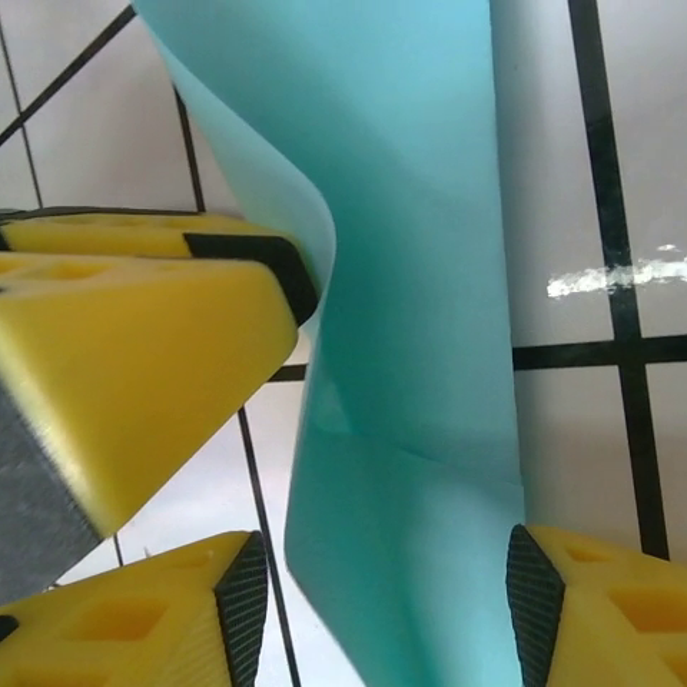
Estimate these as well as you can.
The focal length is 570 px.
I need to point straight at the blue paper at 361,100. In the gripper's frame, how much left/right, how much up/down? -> 5 millimeters left, then 67 millimeters up.
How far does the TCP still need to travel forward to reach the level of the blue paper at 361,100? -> 43 millimeters.
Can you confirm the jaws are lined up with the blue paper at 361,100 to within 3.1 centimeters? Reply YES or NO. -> NO.
